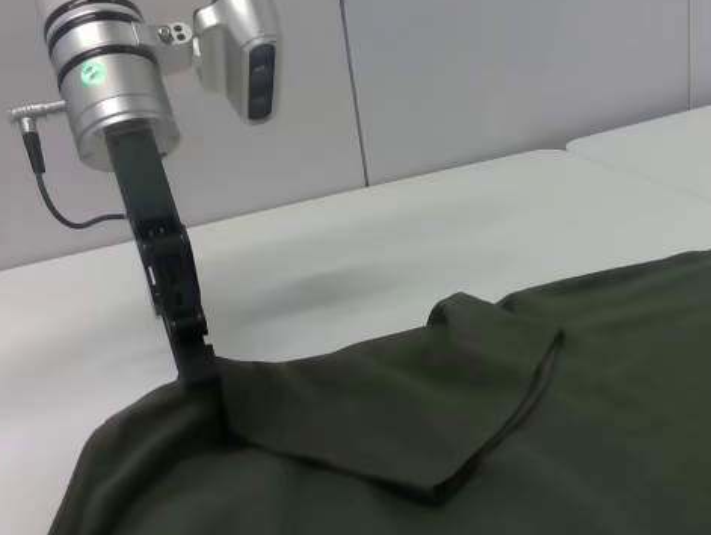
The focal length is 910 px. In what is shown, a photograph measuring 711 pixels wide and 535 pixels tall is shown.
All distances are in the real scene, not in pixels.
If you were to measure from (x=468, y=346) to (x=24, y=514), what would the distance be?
261mm

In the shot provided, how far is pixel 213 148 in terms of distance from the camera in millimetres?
883

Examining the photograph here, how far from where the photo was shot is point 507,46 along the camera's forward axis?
946mm

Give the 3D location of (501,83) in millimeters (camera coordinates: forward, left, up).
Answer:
(958, -154, 193)

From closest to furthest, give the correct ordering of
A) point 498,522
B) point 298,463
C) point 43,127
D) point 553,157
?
1. point 498,522
2. point 298,463
3. point 43,127
4. point 553,157

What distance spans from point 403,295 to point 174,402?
20.1 cm

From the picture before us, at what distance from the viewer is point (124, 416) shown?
0.524 m

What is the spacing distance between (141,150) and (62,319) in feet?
0.883

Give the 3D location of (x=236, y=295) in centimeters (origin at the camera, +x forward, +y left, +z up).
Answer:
(70.9, 9.2, -2.2)

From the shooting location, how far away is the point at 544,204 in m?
0.802

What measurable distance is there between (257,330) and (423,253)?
16.6 cm

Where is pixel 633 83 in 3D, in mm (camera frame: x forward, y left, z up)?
(1011, -309, 204)

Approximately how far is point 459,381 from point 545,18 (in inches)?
21.84

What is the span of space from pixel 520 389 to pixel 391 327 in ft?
0.428

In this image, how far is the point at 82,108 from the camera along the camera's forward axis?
1.661ft

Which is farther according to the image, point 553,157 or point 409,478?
point 553,157

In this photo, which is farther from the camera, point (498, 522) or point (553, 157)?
point (553, 157)

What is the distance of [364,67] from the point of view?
2.965ft

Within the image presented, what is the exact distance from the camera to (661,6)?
3.251 feet

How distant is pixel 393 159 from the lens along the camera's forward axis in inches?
37.20

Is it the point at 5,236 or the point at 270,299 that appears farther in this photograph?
the point at 5,236

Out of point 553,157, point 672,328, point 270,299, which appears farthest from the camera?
point 553,157

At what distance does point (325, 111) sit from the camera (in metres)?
0.905
